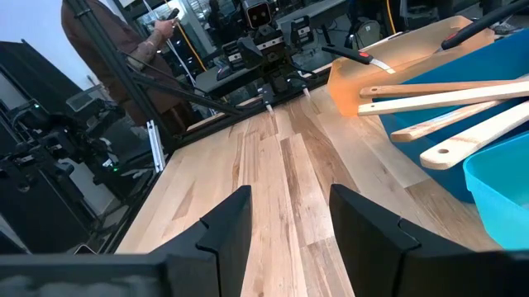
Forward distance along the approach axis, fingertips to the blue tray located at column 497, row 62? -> 29.2 cm
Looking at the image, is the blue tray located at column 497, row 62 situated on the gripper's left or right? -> right
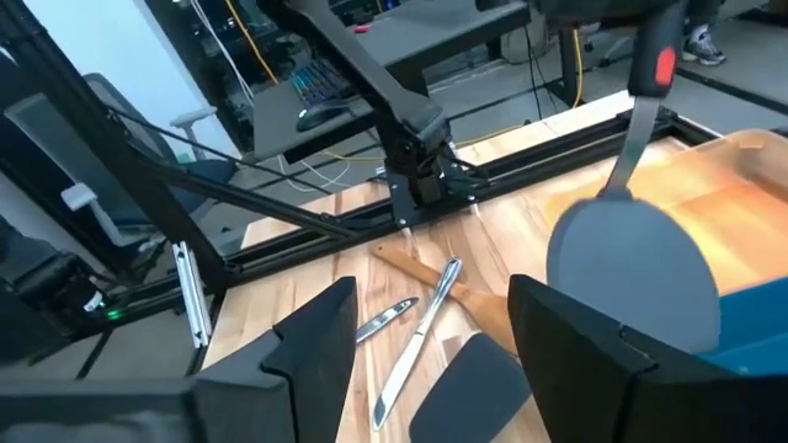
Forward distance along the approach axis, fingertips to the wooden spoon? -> 29.5 cm
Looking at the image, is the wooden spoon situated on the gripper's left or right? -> right
